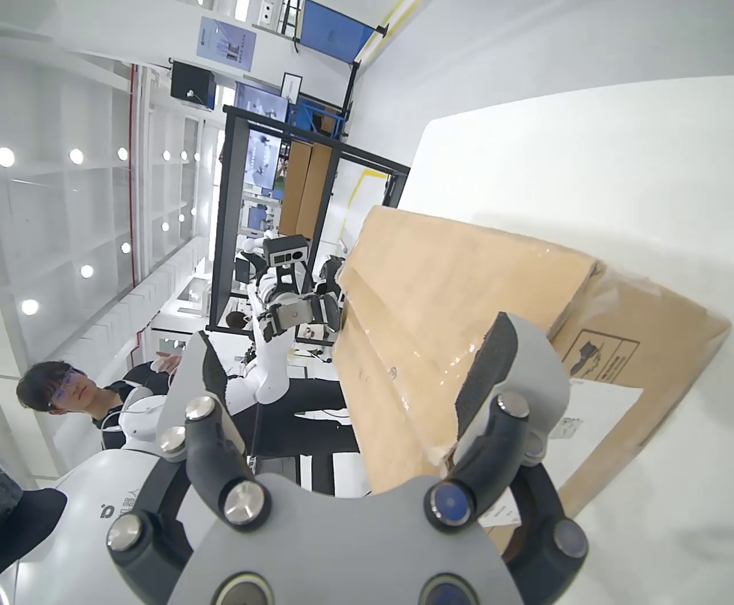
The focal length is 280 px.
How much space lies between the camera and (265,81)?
3.12 meters

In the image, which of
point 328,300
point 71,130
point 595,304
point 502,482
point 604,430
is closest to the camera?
point 502,482

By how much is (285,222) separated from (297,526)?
97.2 centimetres

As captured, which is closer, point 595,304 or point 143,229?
point 595,304

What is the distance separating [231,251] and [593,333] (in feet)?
3.63

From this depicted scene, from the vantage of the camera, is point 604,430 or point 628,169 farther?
point 628,169

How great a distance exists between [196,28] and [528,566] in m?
4.44

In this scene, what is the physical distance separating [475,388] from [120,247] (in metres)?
5.97

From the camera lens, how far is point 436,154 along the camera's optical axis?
570mm

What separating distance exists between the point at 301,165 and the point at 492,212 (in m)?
0.68

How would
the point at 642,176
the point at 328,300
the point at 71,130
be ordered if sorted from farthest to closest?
the point at 71,130
the point at 328,300
the point at 642,176

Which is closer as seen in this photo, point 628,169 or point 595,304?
point 595,304

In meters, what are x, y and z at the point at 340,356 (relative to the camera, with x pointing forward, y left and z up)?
(0.404, 0.029, -0.082)

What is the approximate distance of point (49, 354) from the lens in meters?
3.37

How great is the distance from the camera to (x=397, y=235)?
0.897ft

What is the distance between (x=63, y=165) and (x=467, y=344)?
513.6 cm

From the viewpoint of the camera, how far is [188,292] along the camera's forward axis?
5023mm

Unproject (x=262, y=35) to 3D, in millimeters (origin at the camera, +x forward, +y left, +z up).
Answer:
(2910, 1086, 2942)

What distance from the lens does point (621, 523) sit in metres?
0.20

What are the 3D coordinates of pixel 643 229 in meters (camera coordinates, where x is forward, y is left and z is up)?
(0.211, -0.229, 0.058)

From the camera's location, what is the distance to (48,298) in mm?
3292

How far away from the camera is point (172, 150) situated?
4.67 m

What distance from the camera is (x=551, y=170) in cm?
30.9
